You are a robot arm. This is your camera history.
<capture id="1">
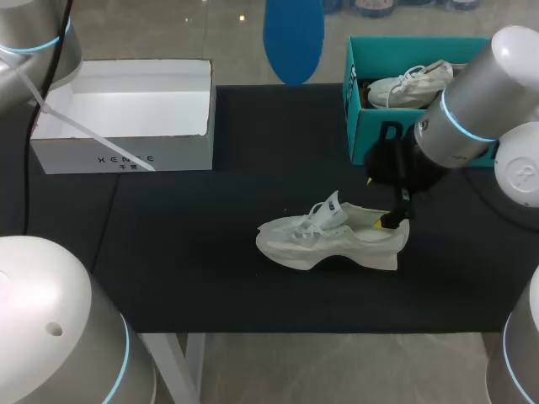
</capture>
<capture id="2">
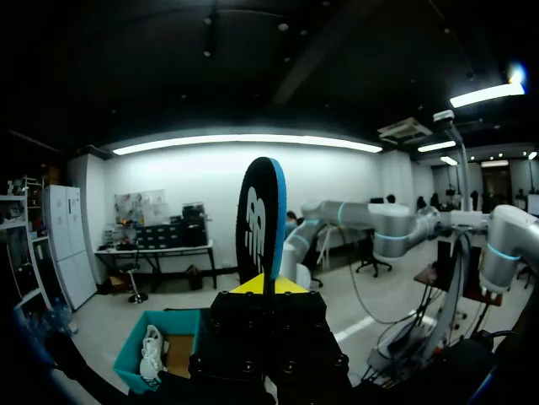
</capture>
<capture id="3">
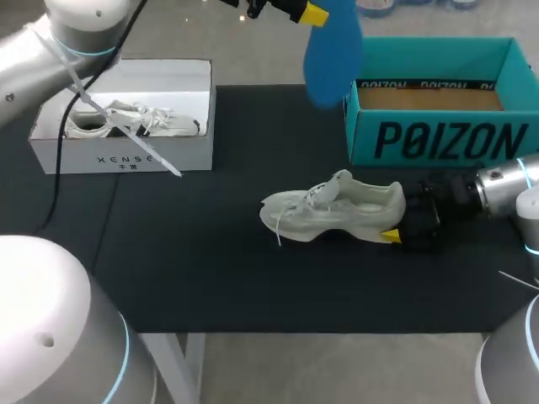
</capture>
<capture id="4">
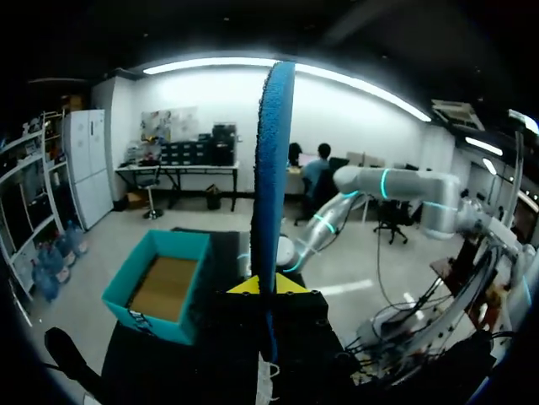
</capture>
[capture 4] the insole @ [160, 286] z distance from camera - 55cm
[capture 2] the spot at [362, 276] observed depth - 249cm
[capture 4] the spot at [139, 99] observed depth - 231cm
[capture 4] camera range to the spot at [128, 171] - 271cm
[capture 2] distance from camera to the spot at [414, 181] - 477cm
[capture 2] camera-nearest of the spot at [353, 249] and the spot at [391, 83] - the spot at [391, 83]
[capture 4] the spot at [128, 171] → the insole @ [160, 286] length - 343cm
